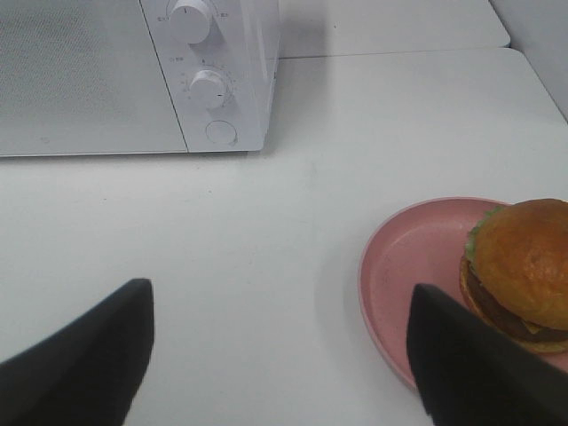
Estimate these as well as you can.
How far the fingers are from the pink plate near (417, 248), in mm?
321
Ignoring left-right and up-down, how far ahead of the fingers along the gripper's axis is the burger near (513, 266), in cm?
15.4
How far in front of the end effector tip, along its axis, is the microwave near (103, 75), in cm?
37.5
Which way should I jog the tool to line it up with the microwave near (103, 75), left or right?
left
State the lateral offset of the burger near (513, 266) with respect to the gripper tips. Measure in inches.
right: 6.0
